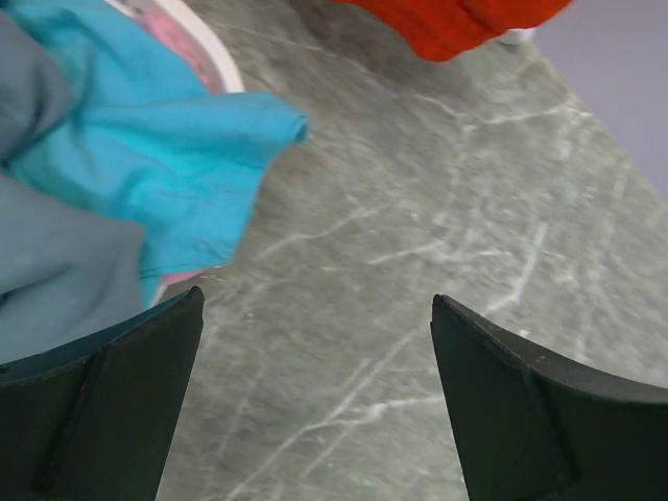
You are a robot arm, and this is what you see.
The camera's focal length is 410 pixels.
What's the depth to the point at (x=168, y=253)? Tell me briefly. That's 7.9 inches.
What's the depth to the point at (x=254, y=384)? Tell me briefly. That's 12.6 inches.
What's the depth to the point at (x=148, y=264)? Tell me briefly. That's 7.8 inches.
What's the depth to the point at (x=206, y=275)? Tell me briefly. That's 12.3 inches.
